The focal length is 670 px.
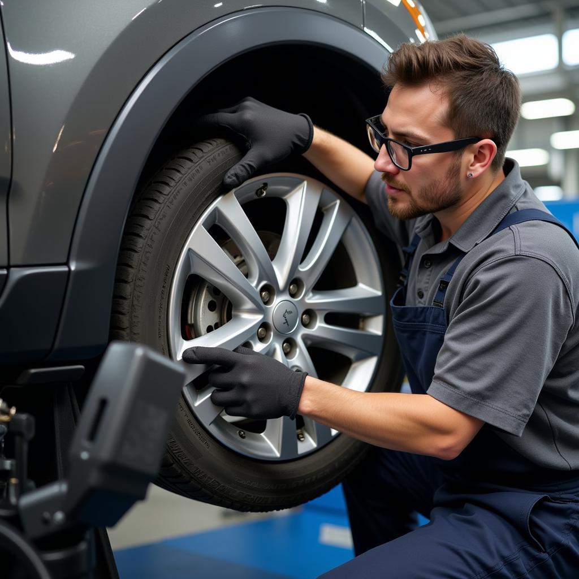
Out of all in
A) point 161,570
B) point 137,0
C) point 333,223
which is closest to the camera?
point 137,0

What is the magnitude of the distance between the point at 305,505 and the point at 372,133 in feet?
5.78

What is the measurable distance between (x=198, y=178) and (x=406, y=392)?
1.08 meters

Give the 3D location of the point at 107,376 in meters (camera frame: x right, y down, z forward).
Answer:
(-0.19, 0.09, 0.71)

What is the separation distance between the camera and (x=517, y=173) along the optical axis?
4.82 feet

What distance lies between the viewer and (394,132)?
4.55ft

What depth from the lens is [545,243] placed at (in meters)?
1.27

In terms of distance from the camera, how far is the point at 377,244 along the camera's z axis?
1.69 metres

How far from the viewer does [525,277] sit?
1.22 metres

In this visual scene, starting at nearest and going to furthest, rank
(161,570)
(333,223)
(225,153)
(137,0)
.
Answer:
(137,0), (225,153), (333,223), (161,570)

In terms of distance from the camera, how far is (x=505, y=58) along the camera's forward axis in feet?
30.3

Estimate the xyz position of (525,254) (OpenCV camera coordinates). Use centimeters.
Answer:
(44, -6, 124)

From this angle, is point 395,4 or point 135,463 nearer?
point 135,463

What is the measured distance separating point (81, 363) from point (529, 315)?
79 centimetres

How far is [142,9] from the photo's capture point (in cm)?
107

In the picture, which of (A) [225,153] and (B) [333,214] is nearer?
(A) [225,153]

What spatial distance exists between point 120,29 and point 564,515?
3.97 feet

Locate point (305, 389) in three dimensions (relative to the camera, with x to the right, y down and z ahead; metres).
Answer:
(0.03, 0.19, 1.27)

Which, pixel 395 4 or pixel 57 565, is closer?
pixel 57 565

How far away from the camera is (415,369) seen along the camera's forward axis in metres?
1.50

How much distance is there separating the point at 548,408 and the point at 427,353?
262 millimetres

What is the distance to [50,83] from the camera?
969 millimetres

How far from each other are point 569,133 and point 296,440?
11994mm
